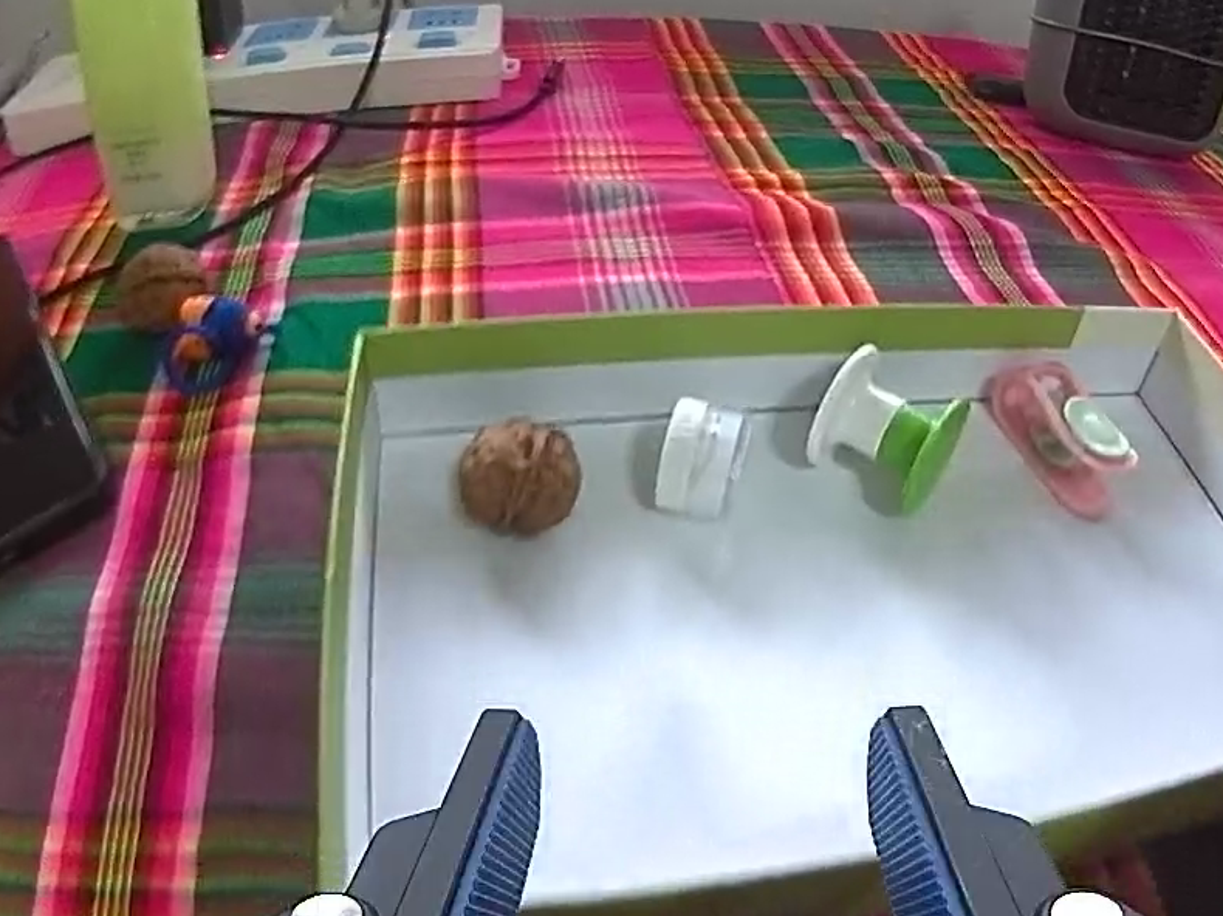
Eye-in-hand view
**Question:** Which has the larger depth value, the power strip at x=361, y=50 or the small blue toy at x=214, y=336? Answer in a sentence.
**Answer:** Checking the power strip at x=361, y=50 against the small blue toy at x=214, y=336, the farther from the camera turns out to be the power strip.

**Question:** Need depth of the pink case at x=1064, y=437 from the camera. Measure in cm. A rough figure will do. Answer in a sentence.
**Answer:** The pink case at x=1064, y=437 lies at roughly 25 centimeters from the camera.

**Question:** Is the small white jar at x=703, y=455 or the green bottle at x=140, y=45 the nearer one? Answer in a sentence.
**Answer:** Depth-wise, of the small white jar at x=703, y=455 and the green bottle at x=140, y=45, the nearer is the small white jar.

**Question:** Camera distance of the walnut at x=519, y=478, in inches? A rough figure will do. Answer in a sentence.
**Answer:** From the lens, the walnut at x=519, y=478 is about 8 inches away.

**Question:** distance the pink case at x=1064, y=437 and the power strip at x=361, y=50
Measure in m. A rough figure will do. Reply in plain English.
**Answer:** Straight-line distance, the pink case at x=1064, y=437 to the power strip at x=361, y=50: 0.34 meters.

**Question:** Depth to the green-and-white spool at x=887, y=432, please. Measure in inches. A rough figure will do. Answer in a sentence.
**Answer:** The green-and-white spool at x=887, y=432 is at a depth of 9 inches.

